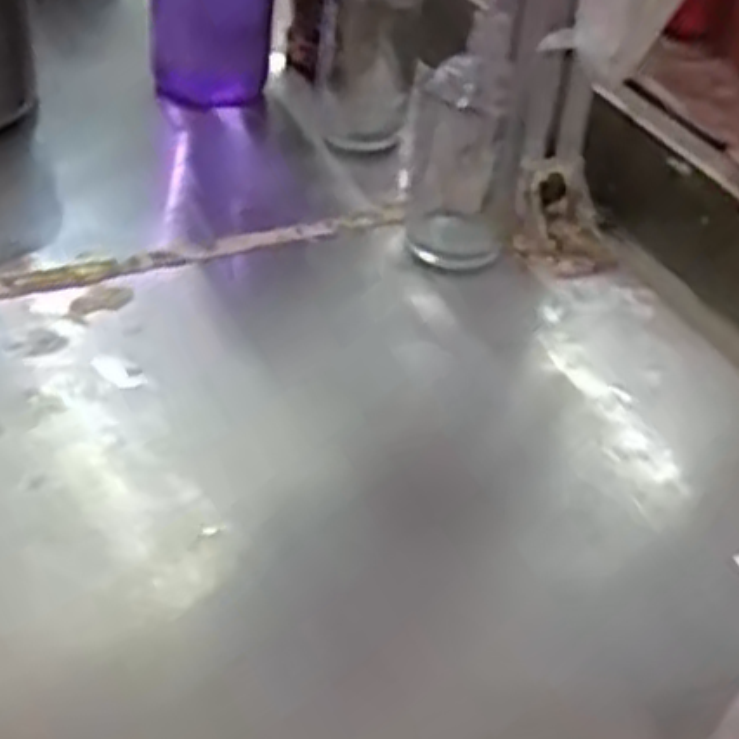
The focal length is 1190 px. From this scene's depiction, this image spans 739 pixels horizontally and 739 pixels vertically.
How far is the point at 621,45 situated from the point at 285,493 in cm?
22.4

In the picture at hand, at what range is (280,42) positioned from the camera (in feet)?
2.346

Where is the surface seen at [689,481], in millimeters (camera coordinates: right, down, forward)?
(134, 47, 497)

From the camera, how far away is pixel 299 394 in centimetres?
52.8

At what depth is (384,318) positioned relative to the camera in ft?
1.912

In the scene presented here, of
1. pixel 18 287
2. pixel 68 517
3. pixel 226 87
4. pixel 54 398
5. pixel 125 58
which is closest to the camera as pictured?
pixel 68 517

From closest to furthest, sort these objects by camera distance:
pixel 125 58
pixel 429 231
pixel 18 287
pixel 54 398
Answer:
1. pixel 54 398
2. pixel 18 287
3. pixel 429 231
4. pixel 125 58

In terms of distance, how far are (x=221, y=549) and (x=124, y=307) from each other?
0.477ft

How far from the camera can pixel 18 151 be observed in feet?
2.076

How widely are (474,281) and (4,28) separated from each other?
0.266m

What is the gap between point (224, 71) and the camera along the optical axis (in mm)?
691

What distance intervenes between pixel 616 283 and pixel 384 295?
118mm

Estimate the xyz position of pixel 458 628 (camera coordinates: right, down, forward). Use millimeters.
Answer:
(39, 112, 517)

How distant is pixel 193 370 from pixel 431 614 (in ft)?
0.483

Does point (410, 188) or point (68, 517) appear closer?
point (68, 517)

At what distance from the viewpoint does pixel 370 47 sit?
704 millimetres

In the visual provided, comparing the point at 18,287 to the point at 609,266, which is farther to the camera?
the point at 609,266

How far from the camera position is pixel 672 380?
542 mm

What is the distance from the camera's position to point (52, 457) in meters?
0.466

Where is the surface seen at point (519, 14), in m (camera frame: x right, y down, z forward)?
(0.070, -0.167, 0.560)

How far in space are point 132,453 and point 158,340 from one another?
0.223 ft

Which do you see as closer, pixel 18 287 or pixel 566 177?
pixel 18 287

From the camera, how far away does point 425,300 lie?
59.4 centimetres
